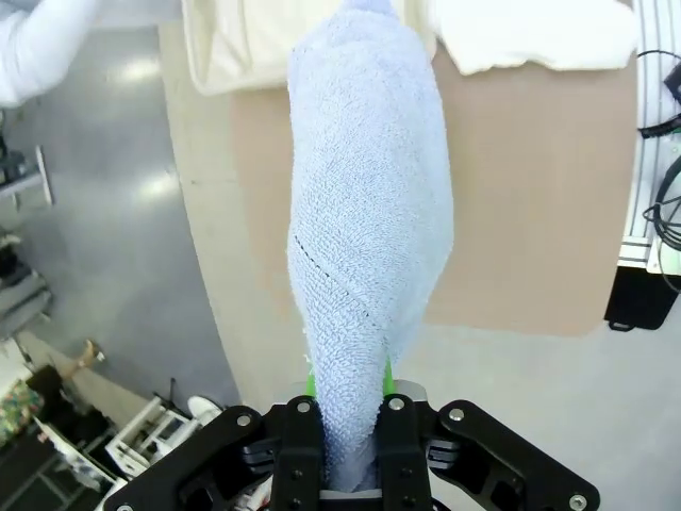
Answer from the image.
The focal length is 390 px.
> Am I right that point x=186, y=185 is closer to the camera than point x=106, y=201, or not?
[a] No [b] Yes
b
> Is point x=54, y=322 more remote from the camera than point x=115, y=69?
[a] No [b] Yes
b
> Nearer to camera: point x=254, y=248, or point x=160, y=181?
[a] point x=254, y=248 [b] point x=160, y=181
a
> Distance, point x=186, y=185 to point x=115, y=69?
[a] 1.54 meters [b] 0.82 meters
b
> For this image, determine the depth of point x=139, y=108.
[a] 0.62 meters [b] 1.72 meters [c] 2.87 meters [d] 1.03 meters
b
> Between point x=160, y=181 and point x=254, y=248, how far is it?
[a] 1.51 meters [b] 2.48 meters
a
